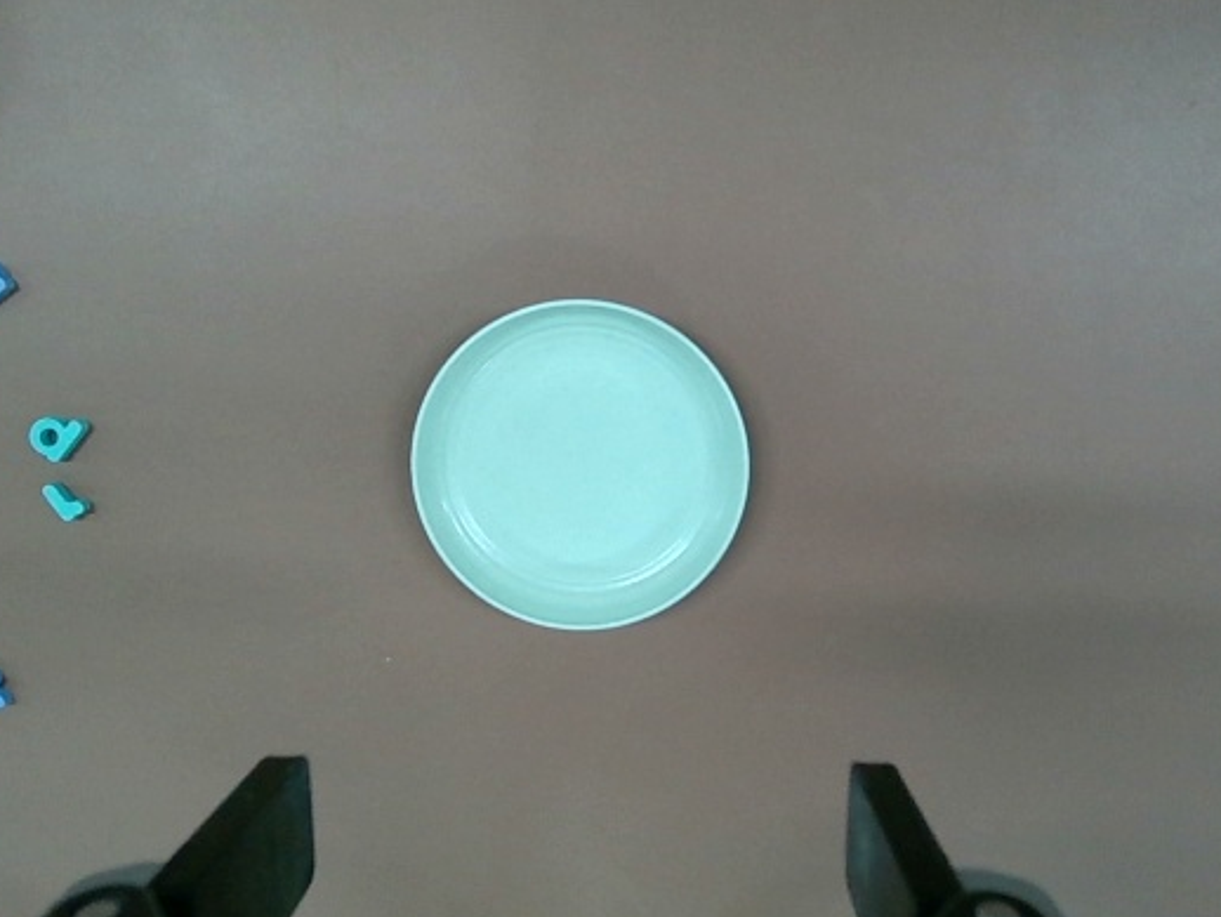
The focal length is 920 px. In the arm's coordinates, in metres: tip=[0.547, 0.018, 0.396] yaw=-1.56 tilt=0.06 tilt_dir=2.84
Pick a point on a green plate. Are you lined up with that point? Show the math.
Green plate: at (578, 434)
Going straight down, the gripper lands at: (637, 439)
Offset right in the image: about -0.036 m
Offset up in the image: about 0.002 m
Image right, in the arm's axes = (cos(yaw), sin(yaw)) = (cos(-1.56), sin(-1.56)) = (0.011, -1.000)
Image up, in the arm's axes = (-sin(yaw), cos(yaw)) = (1.000, 0.011)
Move = offset right * image right + offset up * image up = -0.036 * (0.011, -1.000) + 0.002 * (1.000, 0.011) = (0.002, 0.036) m
Target = tip + move = (0.547, 0.018) + (0.002, 0.036) = (0.549, 0.054) m
Length of the move = sqrt(0.002^2 + 0.036^2) = 0.036 m
Lined up (within 0.02 m)? 0.036 >= 0.02, so no
